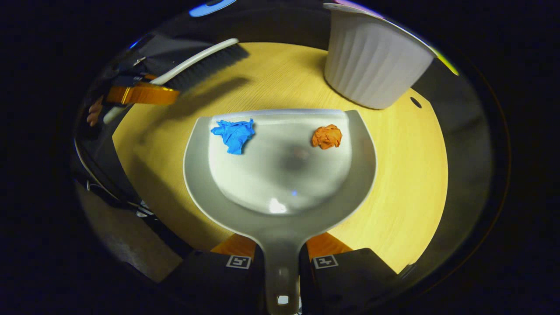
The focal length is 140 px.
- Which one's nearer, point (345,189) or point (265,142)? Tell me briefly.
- In the depth comparison of point (345,189) and point (265,142), the closer one is point (345,189).
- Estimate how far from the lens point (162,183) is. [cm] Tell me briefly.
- Point (162,183) is at a depth of 18.6 cm.
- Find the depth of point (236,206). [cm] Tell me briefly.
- In this image, the depth of point (236,206) is roughly 14.0 cm.
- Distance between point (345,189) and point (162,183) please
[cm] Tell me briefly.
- Point (345,189) and point (162,183) are 29.0 cm apart.
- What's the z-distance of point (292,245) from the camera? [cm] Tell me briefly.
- The distance between the lens and point (292,245) is 8.8 cm.
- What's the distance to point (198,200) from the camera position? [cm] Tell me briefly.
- Measured from the camera, point (198,200) is 11.0 cm away.
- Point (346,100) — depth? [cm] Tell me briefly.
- Seen from the camera, point (346,100) lies at a depth of 23.3 cm.
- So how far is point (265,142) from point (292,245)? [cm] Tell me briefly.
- A string stretched from point (265,142) to point (292,245) would measure 12.9 cm.
